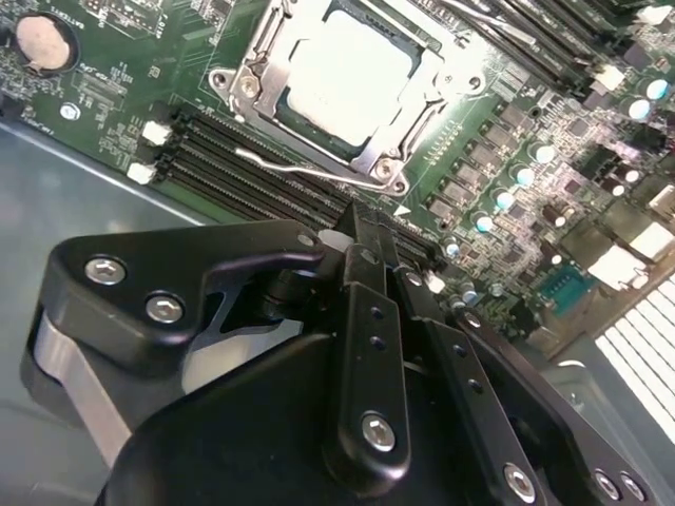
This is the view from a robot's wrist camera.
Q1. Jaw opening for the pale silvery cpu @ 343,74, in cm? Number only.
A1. 4.7

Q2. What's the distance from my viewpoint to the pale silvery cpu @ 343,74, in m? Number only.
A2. 0.170

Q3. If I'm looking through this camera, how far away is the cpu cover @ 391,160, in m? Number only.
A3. 0.191

